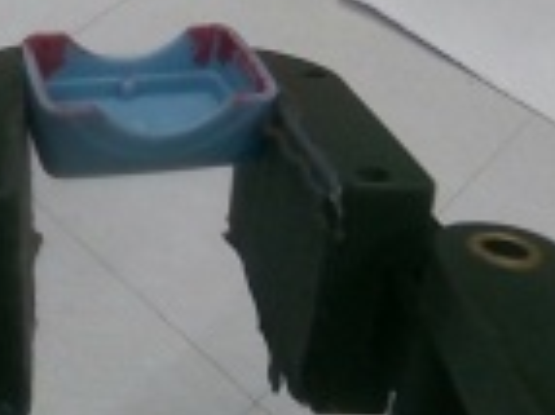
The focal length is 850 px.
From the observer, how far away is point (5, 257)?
0.254 feet

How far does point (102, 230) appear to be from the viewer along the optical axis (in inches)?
6.80

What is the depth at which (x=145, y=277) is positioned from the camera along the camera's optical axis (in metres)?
0.169

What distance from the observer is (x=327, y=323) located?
0.088 meters

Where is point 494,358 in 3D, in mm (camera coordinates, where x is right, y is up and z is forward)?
(16, -12, 70)

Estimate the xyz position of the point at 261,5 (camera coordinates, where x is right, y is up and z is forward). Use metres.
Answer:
(-0.005, 0.052, 0.220)

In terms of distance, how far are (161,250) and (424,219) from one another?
0.096 metres

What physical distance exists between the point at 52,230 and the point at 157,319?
2.9cm

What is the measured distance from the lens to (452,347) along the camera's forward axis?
0.077m

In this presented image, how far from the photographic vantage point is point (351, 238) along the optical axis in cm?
8.4

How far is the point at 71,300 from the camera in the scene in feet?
0.532

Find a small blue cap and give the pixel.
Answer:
(141, 106)

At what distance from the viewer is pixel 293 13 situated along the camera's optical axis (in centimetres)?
22.0
